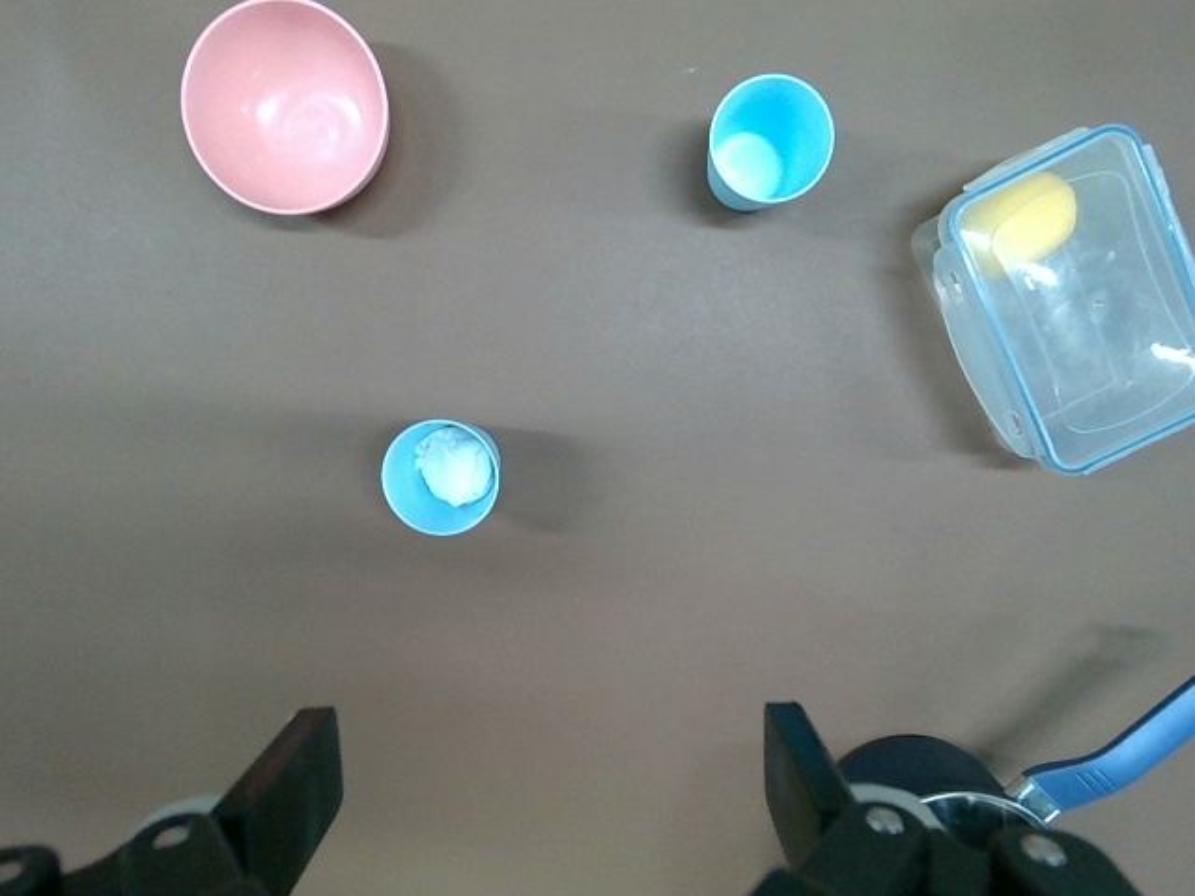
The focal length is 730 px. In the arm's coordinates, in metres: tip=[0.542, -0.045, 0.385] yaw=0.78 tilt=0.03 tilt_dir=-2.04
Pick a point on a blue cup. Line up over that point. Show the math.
Blue cup: at (413, 503)
Where the gripper would land: (595, 466)
Offset right in the picture ≈ -0.129 m
Offset up in the picture ≈ -0.020 m
Picture right, in the arm's axes = (cos(yaw), sin(yaw)) = (cos(0.78), sin(0.78)) = (0.711, 0.703)
Picture up, in the arm's axes = (-sin(yaw), cos(yaw)) = (-0.703, 0.711)
Move = offset right × picture right + offset up × picture up = -0.129 × (0.711, 0.703) + (-0.020) × (-0.703, 0.711) = (-0.078, -0.105) m
Target = tip + move = (0.542, -0.045) + (-0.078, -0.105) = (0.464, -0.150) m
Distance to move = √((-0.078)² + (-0.105)²) = 0.131 m
Lined up before moving (within 0.02 m)? 0.131 ≥ 0.02, so no
